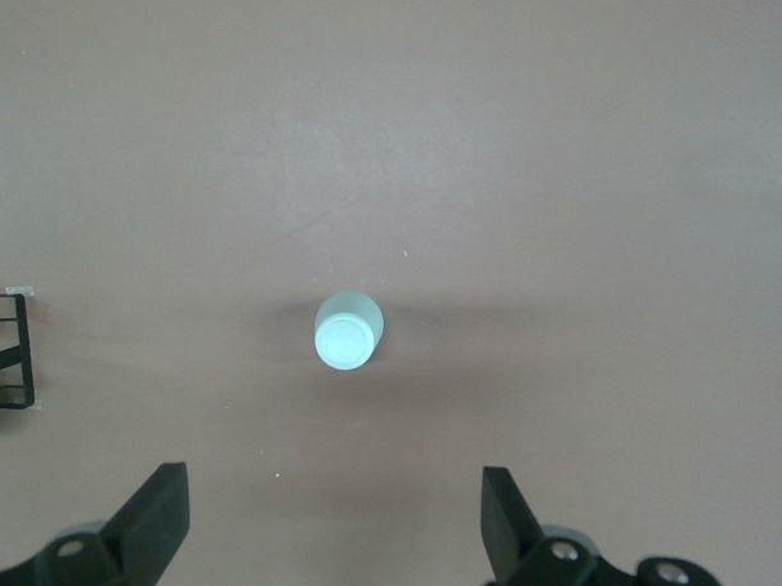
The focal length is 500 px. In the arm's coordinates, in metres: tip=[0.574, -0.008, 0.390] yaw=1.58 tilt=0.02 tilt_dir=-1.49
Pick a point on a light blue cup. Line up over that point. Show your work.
Light blue cup: at (348, 320)
Going straight down, the gripper lands at: (364, 321)
Offset right in the image ≈ -0.015 m
Offset up in the image ≈ 0.002 m
Image right, in the arm's axes = (cos(yaw), sin(yaw)) = (cos(1.58), sin(1.58)) = (-0.009, 1.000)
Image up, in the arm's axes = (-sin(yaw), cos(yaw)) = (-1.000, -0.009)
Move = offset right × image right + offset up × image up = -0.015 × (-0.009, 1.000) + 0.002 × (-1.000, -0.009) = (-0.002, -0.015) m
Goal = tip + move = (0.574, -0.008) + (-0.002, -0.015) = (0.572, -0.023) m
Distance to move = √((-0.002)² + (-0.015)²) = 0.015 m
Already lined up (within 0.02 m)? 0.015 < 0.02, so yes
